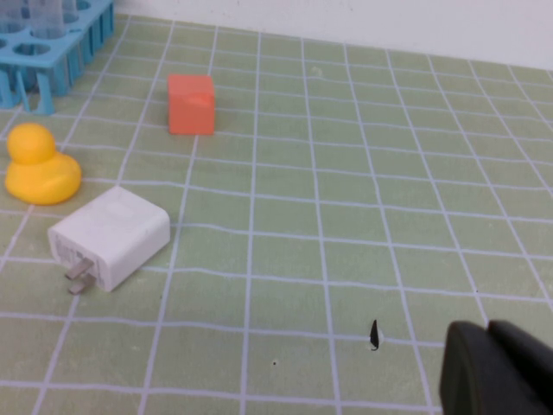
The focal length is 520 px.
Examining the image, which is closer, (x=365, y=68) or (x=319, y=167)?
(x=319, y=167)

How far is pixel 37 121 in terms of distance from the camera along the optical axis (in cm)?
43.5

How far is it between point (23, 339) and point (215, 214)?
14.5 cm

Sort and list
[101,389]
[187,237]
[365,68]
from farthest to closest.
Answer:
[365,68], [187,237], [101,389]

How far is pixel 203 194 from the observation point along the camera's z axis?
38.7 cm

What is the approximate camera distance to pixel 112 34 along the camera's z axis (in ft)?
1.854

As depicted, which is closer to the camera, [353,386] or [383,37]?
[353,386]

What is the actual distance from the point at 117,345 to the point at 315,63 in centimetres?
39.9

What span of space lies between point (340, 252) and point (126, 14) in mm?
419

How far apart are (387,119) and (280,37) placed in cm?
19.0

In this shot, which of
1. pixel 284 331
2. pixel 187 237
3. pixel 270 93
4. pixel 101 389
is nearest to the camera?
pixel 101 389

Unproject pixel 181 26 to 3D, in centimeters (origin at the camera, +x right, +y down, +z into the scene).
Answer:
(-10.2, -21.5, 60.4)

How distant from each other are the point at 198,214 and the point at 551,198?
293mm

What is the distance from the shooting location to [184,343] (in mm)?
287

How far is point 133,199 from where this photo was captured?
12.98 inches

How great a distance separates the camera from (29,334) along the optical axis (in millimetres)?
282

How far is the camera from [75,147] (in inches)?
16.23

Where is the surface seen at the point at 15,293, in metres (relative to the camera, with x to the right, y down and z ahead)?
(-0.145, 0.046, 0.301)

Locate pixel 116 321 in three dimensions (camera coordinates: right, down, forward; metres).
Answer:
(-0.086, 0.060, 0.293)

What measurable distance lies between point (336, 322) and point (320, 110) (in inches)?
9.90

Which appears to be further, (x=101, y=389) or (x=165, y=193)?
(x=165, y=193)

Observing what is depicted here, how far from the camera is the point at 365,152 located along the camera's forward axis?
45.4 centimetres

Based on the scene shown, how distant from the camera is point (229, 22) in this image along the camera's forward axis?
61.2 centimetres
